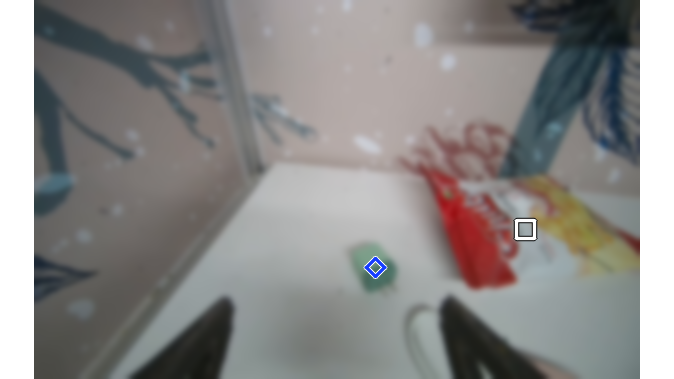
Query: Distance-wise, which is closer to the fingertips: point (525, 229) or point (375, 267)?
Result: Given point (525, 229) and point (375, 267), the closer one to the gripper is point (375, 267).
